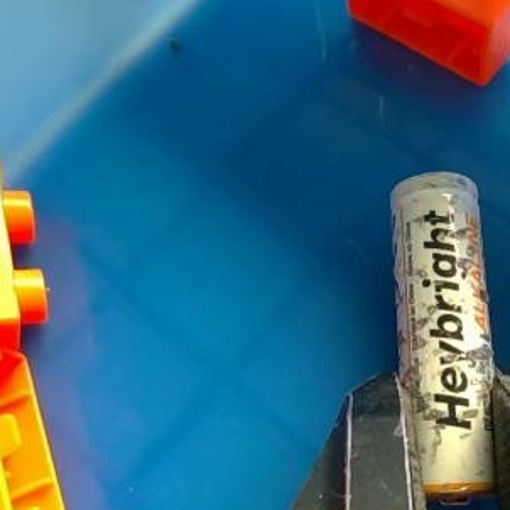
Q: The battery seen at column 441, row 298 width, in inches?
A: 0.5 inches
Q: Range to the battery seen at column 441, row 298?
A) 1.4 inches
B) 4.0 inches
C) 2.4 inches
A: B)
